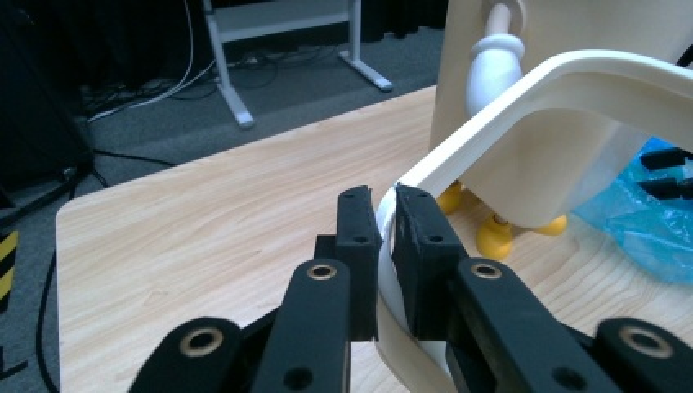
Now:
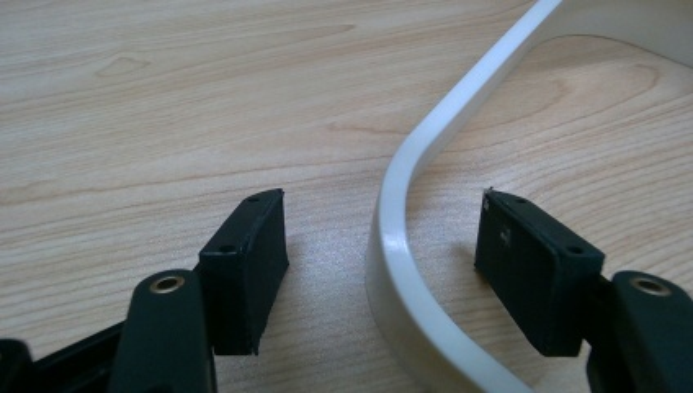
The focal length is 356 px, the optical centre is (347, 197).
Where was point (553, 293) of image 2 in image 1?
on the gripper
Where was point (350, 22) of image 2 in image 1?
[258, 248]
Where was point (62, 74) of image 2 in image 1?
[126, 308]
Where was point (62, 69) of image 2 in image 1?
[125, 305]
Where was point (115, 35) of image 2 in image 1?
[145, 280]
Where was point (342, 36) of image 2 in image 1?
[255, 257]
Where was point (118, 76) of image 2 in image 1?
[154, 303]
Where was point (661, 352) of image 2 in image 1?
on the gripper
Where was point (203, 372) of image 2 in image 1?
on the gripper
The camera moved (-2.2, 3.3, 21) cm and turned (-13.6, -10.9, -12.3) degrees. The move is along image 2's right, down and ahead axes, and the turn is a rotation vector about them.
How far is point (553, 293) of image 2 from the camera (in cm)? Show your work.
In image 1: it moves with the camera, so can't triangulate
Depth by eye ≈ 6.3 cm
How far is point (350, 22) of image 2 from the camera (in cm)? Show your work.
In image 1: (258, 248)
Lens distortion: small
Without the rotation = (258, 248) rotated by (13.6, 10.9, 12.3) degrees = (328, 151)
Disparity in y = 151 − 22 = 129 px
Pixels from centre = 151 − 197 = -46 px
Depth = (focal length × move down − pixels from centre × move ahead) / disparity = (356 × 3.3 − (-46) × 21) / 129 = (1174.8 − (-966)) / 129 = 2140.8 / 129 = 16.6 cm
